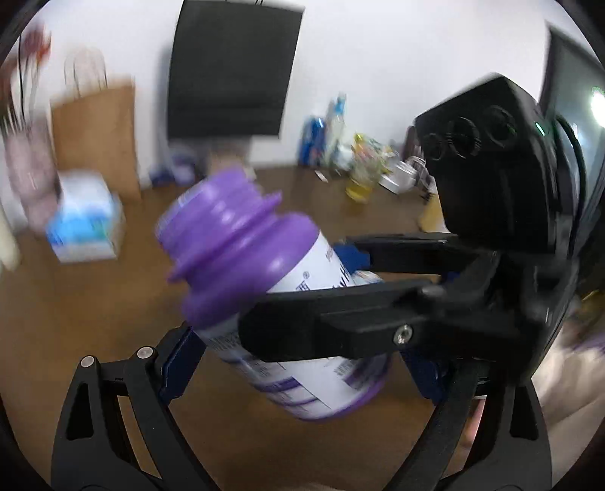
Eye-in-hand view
> Who's farther from the camera here, the surface at (105, 237) or the surface at (135, 135)?
A. the surface at (105, 237) B. the surface at (135, 135)
B. the surface at (135, 135)
> Tell me the distance from the viewpoint to the surface at (360, 137).
A. 779 millimeters B. 321 millimeters C. 206 millimeters D. 500 millimeters
A. 779 millimeters
> What's the distance between the surface at (118, 220) and the surface at (303, 160)?
A. 580 millimeters B. 330 millimeters C. 1800 millimeters D. 1022 millimeters
A. 580 millimeters
> Note to self: check how much farther the surface at (303, 160) is from the camera than the surface at (118, 220).
A. 236 millimeters B. 132 millimeters C. 74 millimeters D. 421 millimeters
D. 421 millimeters
> If I'm looking through this camera, how far away is the surface at (305, 176)?
A. 6119 millimeters B. 1417 millimeters C. 682 millimeters D. 2945 millimeters
C. 682 millimeters
> In this image, is the surface at (427, 371) over 30 millimeters away from the camera?
A. Yes B. No
A. Yes
> Work out how far the surface at (135, 135) is from the surface at (305, 176).
A. 490 millimeters B. 248 millimeters C. 125 millimeters D. 969 millimeters
A. 490 millimeters
> Can you estimate how far the surface at (105, 237) is from the surface at (360, 137)?
A. 203 millimeters B. 408 millimeters C. 101 millimeters D. 820 millimeters
D. 820 millimeters
